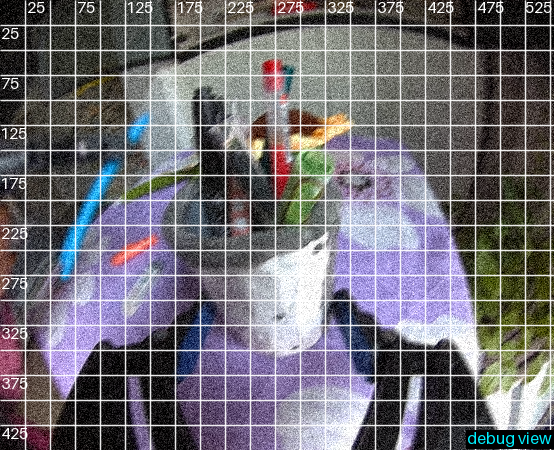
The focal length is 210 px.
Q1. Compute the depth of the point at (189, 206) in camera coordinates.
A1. Along the camera's viewing axis, the point at (189, 206) is 0.087 m out.

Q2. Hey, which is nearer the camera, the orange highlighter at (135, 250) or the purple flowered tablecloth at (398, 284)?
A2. Weighing the orange highlighter at (135, 250) against the purple flowered tablecloth at (398, 284) for camera distance, the nearer is the purple flowered tablecloth.

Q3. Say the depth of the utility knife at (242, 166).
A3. The utility knife at (242, 166) lies at roughly 0.078 m from the camera.

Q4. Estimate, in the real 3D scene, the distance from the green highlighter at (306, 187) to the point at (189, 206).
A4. The actual distance between the green highlighter at (306, 187) and the point at (189, 206) is close to 0.057 m.

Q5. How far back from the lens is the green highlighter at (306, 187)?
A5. The picture puts the green highlighter at (306, 187) at a depth of 0.053 m.

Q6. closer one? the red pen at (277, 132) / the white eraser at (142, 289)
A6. Comparing how far the red pen at (277, 132) and the white eraser at (142, 289) are from the camera, the nearer is the red pen.

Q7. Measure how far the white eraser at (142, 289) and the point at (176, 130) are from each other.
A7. Measured in 3D, the distance from the white eraser at (142, 289) to the point at (176, 130) is 0.714 m.

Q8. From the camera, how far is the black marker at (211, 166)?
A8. The range from the camera to the black marker at (211, 166) is 0.084 m.

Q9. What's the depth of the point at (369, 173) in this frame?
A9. The picture puts the point at (369, 173) at a depth of 0.270 m.

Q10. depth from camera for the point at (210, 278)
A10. The point at (210, 278) appears at a camera distance of 0.070 m.

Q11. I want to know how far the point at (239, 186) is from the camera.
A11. The camera is separated from the point at (239, 186) by 0.089 m.

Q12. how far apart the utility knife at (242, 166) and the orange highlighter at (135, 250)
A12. The direct distance between the utility knife at (242, 166) and the orange highlighter at (135, 250) works out to 0.211 m.

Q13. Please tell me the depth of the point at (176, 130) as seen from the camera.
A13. The point at (176, 130) is at a depth of 0.671 m.

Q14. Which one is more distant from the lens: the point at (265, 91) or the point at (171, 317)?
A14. Of the point at (265, 91) and the point at (171, 317), the more distant from the viewpoint is the point at (171, 317).

